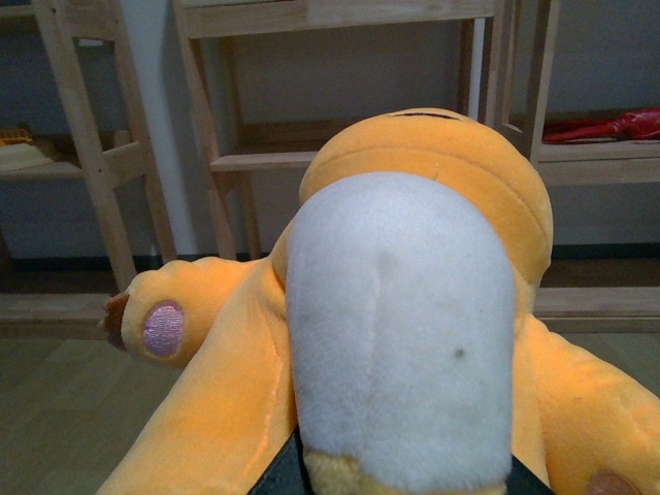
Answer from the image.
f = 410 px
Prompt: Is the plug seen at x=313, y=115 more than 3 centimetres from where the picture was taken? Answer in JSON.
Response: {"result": null}

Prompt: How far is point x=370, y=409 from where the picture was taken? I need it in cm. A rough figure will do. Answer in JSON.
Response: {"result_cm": 6}

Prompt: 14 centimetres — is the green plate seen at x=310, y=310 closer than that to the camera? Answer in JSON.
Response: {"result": null}

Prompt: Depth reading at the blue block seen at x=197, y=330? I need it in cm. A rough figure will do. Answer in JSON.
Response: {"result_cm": null}

